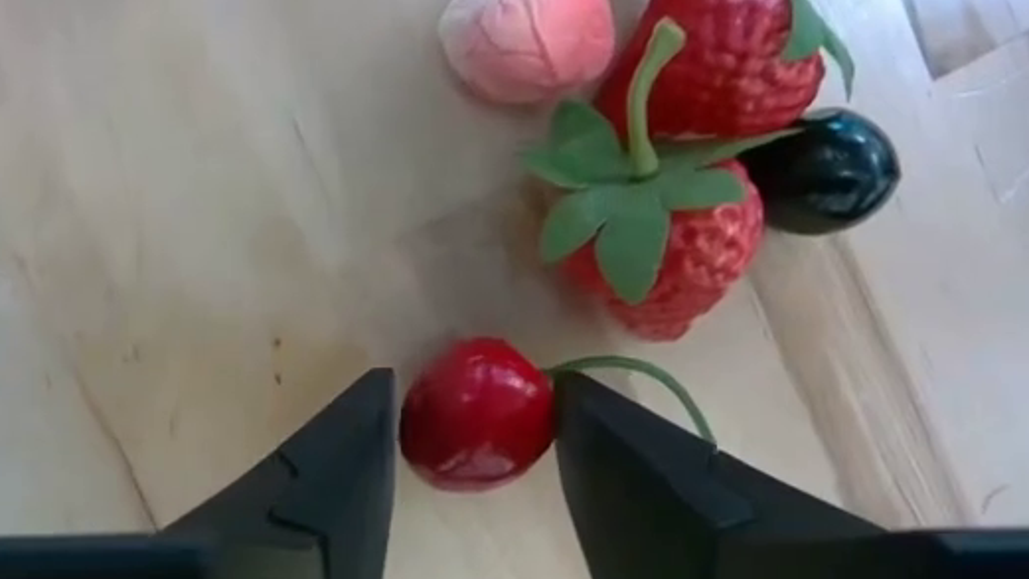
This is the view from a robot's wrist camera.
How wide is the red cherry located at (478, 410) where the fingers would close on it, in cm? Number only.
2.4
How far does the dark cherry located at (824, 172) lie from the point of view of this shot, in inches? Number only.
4.4
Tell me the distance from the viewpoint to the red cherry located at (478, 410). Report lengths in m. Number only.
0.103
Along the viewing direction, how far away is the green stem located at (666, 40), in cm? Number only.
9.6
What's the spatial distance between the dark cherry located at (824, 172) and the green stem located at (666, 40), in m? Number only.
0.040
